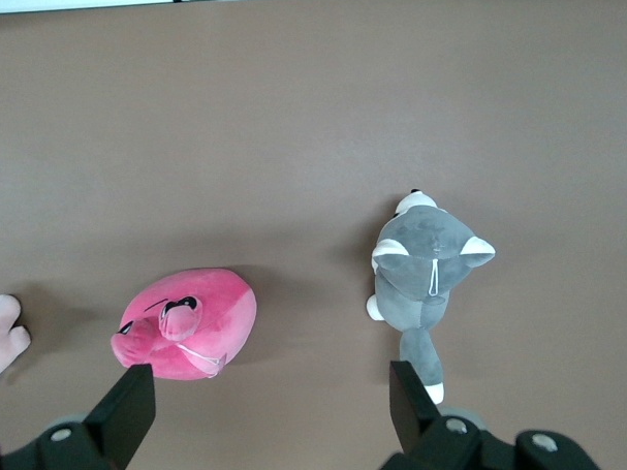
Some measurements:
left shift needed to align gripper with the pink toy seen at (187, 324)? Yes.
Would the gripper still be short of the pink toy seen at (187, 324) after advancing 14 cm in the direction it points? Yes.
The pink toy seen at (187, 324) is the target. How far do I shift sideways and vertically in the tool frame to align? 10.9 cm to the left, 8.3 cm down.
